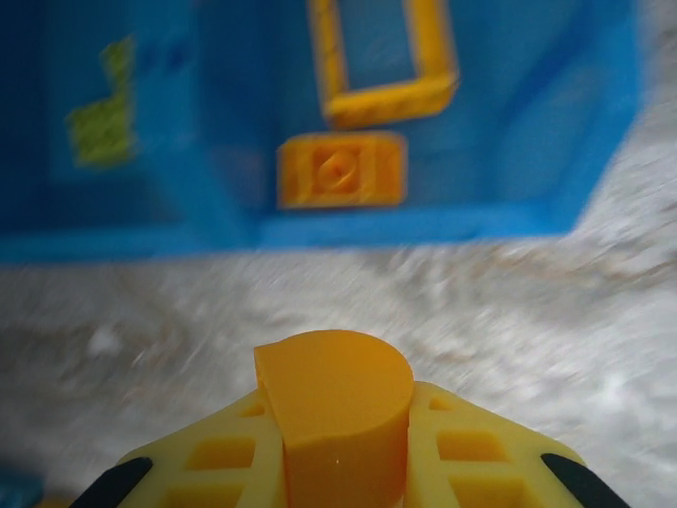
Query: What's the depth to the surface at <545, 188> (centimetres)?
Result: roughly 18.3 centimeters
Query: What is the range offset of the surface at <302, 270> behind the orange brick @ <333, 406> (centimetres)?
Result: roughly 17.0 centimeters
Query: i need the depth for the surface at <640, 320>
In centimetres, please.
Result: roughly 22.3 centimeters
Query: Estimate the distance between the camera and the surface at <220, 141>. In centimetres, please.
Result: roughly 15.7 centimeters
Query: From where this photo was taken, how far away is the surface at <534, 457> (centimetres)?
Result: roughly 6.1 centimeters
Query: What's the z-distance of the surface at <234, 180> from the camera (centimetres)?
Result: roughly 16.9 centimeters
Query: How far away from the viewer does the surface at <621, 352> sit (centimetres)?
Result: roughly 22.4 centimeters
